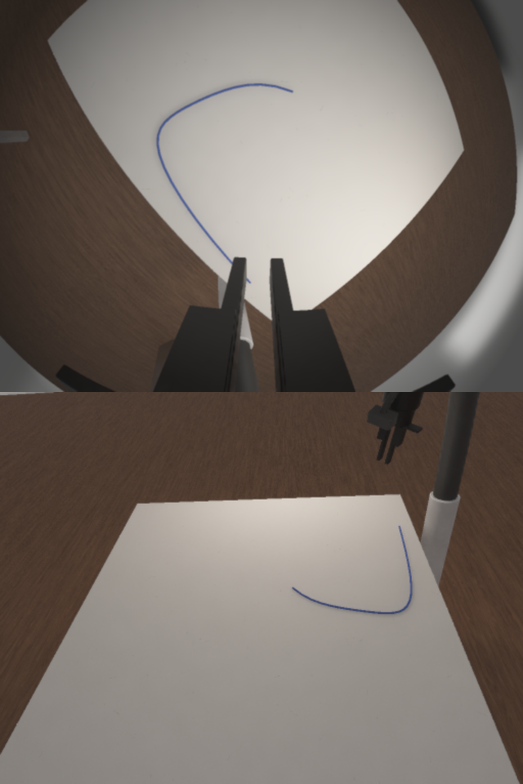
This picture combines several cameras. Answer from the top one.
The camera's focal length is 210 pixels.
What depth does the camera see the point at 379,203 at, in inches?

18.9 in.

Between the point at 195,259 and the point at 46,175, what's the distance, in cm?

109.3 cm.

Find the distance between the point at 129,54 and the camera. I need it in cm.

30.0 cm.

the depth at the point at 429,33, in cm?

105.5 cm.

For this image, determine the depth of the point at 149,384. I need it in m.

1.321 m.

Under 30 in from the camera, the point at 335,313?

No.

